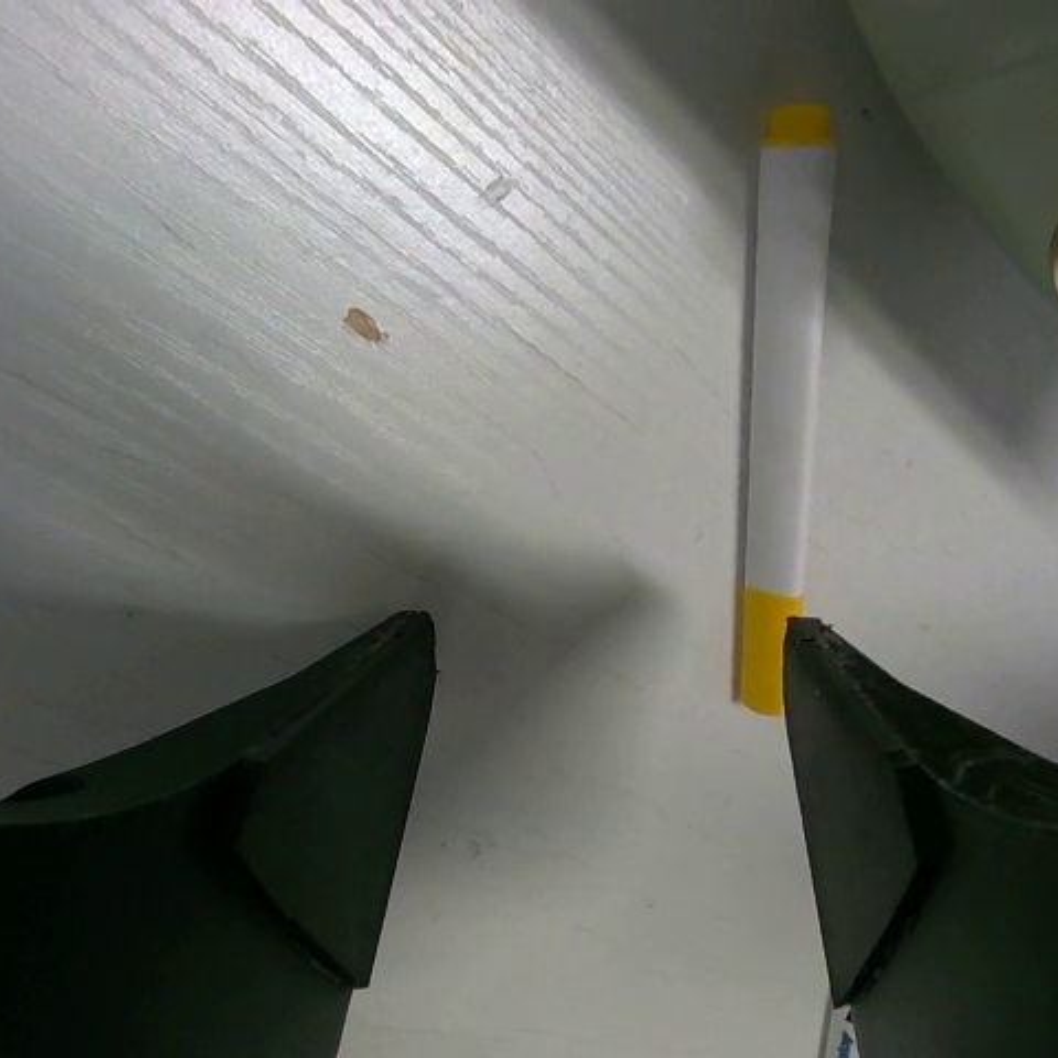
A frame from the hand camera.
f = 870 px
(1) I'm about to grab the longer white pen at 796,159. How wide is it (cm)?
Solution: 1.3 cm
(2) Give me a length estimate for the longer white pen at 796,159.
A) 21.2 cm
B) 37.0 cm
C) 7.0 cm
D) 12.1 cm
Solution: D
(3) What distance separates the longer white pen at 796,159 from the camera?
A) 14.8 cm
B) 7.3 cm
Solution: A
